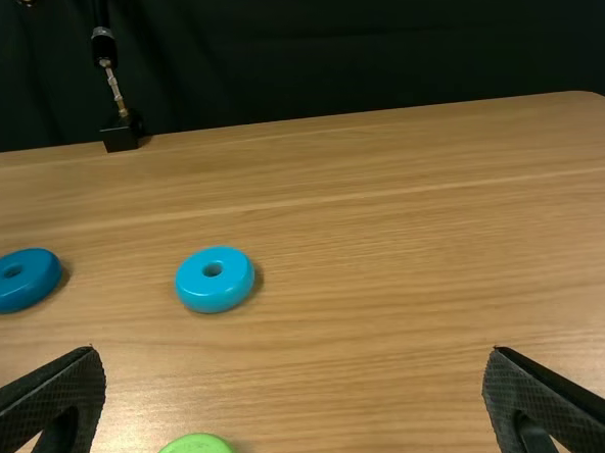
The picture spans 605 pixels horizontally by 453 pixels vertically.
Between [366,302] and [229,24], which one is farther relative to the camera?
[229,24]

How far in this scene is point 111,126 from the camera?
55.9 cm

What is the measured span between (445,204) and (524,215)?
70mm

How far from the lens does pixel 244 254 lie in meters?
0.326

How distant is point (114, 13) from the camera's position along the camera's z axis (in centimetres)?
60.3

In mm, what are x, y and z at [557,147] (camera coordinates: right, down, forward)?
(297, -92, 465)

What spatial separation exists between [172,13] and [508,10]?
0.522 metres

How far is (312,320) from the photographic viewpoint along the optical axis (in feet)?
0.947

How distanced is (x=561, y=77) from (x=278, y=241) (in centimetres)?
61.3

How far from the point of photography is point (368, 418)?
0.228m

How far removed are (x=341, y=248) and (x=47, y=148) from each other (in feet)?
1.703

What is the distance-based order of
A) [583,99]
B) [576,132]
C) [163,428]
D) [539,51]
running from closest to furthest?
1. [163,428]
2. [576,132]
3. [583,99]
4. [539,51]

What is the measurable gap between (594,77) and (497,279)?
0.580m

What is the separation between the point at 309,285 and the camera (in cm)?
31.8

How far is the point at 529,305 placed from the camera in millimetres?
285

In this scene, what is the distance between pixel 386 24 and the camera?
62.2 cm

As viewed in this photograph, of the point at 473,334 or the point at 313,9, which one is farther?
the point at 313,9

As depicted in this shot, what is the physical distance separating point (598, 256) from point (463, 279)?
0.366 feet

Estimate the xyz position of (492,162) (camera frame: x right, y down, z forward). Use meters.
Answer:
(0.213, -0.072, 0.449)

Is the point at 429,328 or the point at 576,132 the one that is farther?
the point at 576,132

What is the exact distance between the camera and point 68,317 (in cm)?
31.0

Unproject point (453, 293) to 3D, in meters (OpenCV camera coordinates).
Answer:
(0.113, 0.050, 0.300)

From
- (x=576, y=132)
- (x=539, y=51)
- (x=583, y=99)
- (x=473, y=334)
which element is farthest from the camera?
(x=539, y=51)
